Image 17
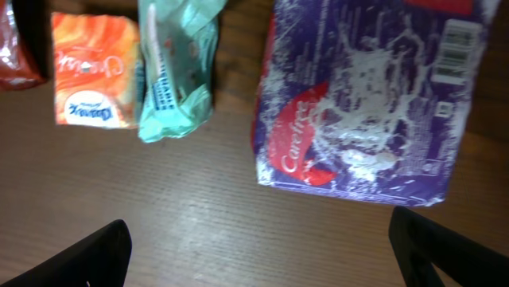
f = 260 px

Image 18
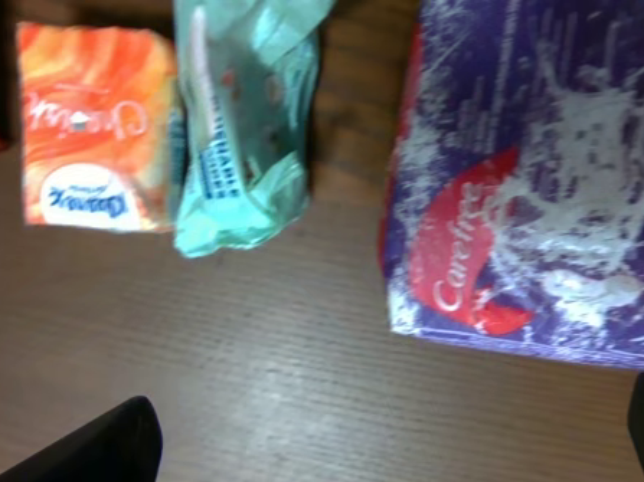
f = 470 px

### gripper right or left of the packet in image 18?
right

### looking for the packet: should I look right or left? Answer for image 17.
left

